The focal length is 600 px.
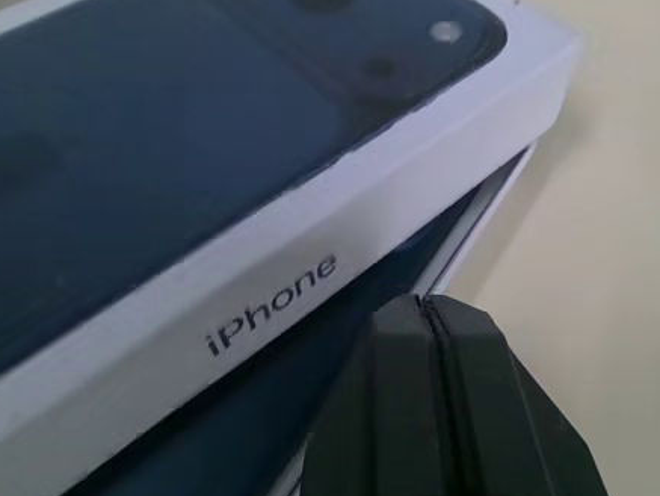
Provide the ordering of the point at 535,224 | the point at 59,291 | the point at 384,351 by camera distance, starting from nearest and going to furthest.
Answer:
the point at 384,351, the point at 59,291, the point at 535,224

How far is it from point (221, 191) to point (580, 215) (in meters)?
0.092

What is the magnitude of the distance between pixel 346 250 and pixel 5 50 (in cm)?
8.0

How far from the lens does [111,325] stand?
88 mm

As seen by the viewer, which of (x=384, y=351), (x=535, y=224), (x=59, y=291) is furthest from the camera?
(x=535, y=224)

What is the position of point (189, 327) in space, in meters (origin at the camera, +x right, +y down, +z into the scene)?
(-0.021, 0.012, 0.090)

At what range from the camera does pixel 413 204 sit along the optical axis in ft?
0.359

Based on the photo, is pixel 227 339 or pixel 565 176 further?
pixel 565 176

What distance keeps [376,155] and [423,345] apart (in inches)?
1.60

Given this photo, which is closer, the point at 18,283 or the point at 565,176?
the point at 18,283

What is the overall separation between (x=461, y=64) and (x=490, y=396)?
7.1cm

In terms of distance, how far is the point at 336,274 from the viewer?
10.5 centimetres

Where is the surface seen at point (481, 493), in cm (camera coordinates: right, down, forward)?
(1.5, 2.4, 5.6)

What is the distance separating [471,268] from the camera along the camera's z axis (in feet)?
0.429

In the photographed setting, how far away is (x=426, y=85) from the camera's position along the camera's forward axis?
0.363ft

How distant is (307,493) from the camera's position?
0.198ft

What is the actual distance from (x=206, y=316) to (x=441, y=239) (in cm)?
5.6

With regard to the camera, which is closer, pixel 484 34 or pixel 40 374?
pixel 40 374

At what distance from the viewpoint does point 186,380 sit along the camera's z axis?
0.315 feet

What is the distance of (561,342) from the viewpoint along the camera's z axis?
13.2cm

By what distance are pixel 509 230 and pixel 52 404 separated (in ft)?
0.337

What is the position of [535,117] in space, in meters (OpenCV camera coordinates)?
(0.043, -0.028, 0.123)

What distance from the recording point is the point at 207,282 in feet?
0.295
